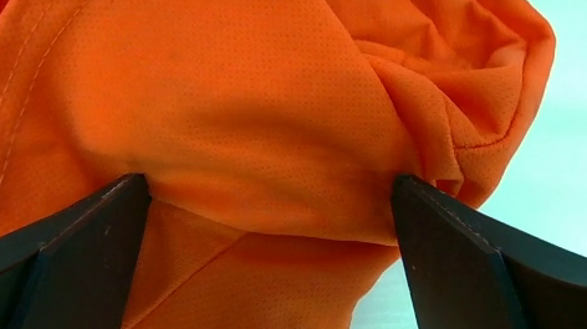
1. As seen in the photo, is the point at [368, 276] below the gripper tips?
yes
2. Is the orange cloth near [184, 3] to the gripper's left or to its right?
left
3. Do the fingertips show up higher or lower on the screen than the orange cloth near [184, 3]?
lower
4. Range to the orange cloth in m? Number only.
0.132
